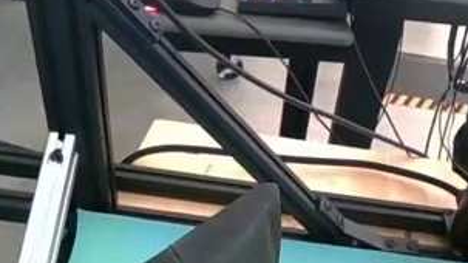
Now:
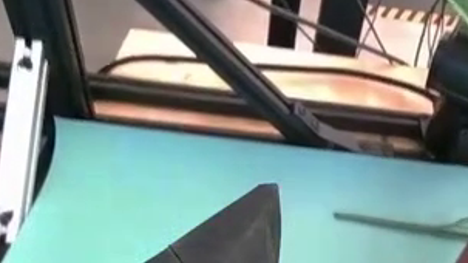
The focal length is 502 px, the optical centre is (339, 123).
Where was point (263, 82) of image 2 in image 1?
[287, 175]
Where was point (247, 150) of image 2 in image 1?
hidden
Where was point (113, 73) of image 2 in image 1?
[137, 163]
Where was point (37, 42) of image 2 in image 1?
[70, 136]
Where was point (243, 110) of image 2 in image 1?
hidden
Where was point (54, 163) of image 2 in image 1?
[73, 255]
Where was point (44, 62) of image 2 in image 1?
[74, 155]
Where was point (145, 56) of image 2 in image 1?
[169, 146]
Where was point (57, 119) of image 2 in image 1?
[80, 212]
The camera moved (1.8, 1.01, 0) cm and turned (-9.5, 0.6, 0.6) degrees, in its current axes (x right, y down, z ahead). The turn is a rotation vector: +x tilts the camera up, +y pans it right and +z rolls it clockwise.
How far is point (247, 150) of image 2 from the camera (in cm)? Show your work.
Match in image 1: hidden, so can't triangulate
Depth by eye ≈ 46.3 cm
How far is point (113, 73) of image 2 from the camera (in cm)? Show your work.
Match in image 1: (137, 163)
Lens distortion: small
Without the rotation = (137, 163) rotated by (9.5, -0.6, -0.6) degrees = (131, 82)
Shift in x = 131 - 113 = 18 px
Pixels from centre = 131 - 339 = -208 px
Depth = (focal length · move right - pixels from centre · move ahead) / shift = (502 · 1.8 - (-208) · 0) / 18 = (903.6 - 0) / 18 = 903.6 / 18 = 50.2 cm
